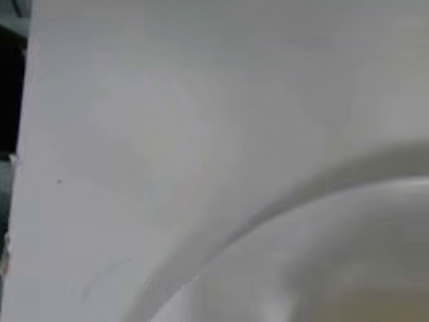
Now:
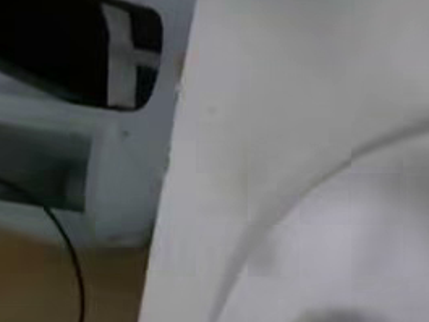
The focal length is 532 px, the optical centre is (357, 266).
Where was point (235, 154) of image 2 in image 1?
[92, 240]
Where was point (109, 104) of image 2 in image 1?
hidden
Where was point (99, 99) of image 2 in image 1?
hidden
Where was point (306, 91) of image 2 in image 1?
[176, 149]
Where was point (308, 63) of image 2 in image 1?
[175, 114]
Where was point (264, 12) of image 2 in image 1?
[115, 54]
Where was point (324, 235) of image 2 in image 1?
out of view
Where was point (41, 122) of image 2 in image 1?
out of view
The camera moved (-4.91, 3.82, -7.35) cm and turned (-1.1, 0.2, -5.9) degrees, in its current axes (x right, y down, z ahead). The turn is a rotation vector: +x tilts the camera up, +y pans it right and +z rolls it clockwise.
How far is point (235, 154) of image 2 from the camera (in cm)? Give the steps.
Match in image 1: (92, 240)
Lens distortion: small
Without the rotation = (92, 240) rotated by (1.1, -0.2, 5.9) degrees = (94, 202)
Parallax in x = 94 - 235 = -141 px
Pixels from centre = 94 - 357 = -263 px
Depth = (focal length · move right - pixels from centre · move ahead) / parallax = (532 · (-4.91) - (-263) · (-7.35)) / (-141) = (-2612.12 - 1933.05) / (-141) = -4545.17 / (-141) = 32.2 cm
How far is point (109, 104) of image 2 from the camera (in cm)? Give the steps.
Match in image 1: hidden, so can't triangulate
Depth by eye ≈ 82.5 cm
